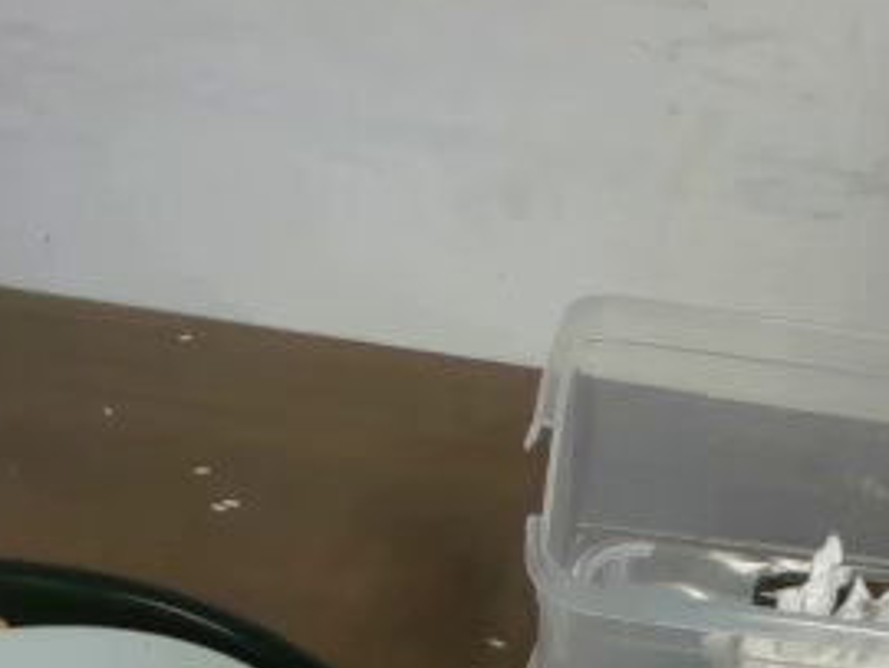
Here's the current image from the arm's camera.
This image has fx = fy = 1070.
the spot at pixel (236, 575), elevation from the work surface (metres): 0.000
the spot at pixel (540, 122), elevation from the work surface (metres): 0.139
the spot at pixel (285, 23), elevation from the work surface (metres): 0.169
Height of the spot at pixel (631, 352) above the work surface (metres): 0.097
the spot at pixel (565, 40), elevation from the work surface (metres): 0.181
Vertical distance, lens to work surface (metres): 0.250
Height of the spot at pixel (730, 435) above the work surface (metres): 0.066
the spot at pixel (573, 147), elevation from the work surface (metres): 0.128
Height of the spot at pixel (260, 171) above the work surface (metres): 0.091
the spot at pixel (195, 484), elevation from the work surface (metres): 0.000
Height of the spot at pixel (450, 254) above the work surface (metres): 0.060
